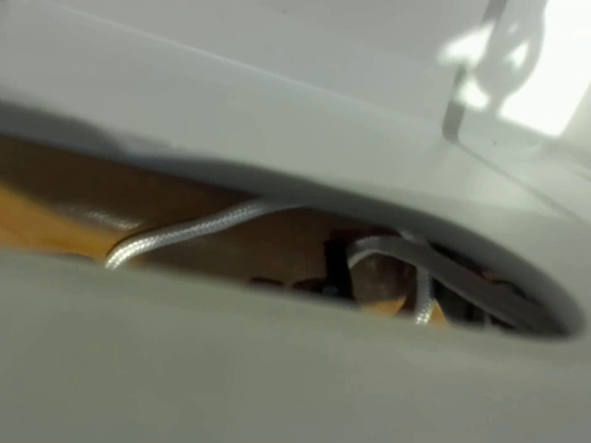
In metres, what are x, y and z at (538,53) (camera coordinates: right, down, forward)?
(0.085, -0.059, 0.155)

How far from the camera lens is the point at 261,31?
14.3 cm

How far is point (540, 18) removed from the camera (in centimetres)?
14.9

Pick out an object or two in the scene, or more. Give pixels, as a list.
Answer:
- white braided rope [198, 228]

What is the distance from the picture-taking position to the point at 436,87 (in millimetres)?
157

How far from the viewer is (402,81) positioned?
155mm

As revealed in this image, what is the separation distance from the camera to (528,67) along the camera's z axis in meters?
0.157

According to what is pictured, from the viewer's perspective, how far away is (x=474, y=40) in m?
0.151

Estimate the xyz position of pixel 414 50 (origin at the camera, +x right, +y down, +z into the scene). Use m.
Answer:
(0.040, -0.057, 0.149)

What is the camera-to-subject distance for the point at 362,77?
6.02 inches

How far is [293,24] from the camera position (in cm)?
14.2
